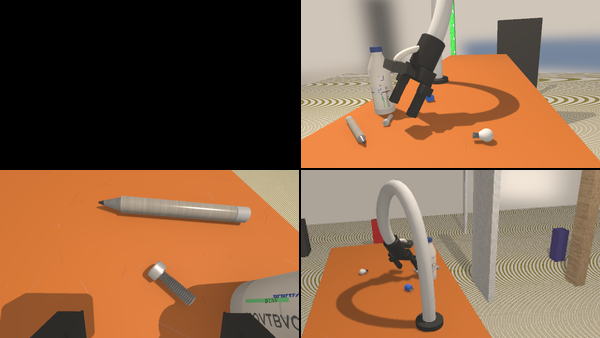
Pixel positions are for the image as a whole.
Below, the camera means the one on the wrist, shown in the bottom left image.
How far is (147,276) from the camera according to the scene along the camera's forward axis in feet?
0.42

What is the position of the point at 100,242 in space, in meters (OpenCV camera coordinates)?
(-0.044, -0.010, 0.133)

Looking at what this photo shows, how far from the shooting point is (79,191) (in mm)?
149

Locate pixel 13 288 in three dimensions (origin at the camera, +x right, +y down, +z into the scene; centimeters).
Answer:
(-10.6, 2.7, 11.5)

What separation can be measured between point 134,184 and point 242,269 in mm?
137

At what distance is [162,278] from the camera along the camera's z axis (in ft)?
0.39

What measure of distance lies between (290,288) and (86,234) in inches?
5.89

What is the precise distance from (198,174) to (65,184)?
5.69 inches

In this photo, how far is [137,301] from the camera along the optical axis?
4.71 inches

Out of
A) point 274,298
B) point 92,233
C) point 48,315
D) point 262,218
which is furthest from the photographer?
point 262,218

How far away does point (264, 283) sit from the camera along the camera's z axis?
0.10 metres

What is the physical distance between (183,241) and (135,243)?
0.04m

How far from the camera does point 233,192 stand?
6.57 inches

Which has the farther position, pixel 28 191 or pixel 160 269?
pixel 28 191

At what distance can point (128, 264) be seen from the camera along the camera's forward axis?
0.13 meters

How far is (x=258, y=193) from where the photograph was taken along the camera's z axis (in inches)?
52.67

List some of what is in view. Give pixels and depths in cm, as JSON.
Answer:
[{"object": "bolt", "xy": [171, 283], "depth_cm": 11.6}, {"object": "marker", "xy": [178, 209], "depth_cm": 13.6}]
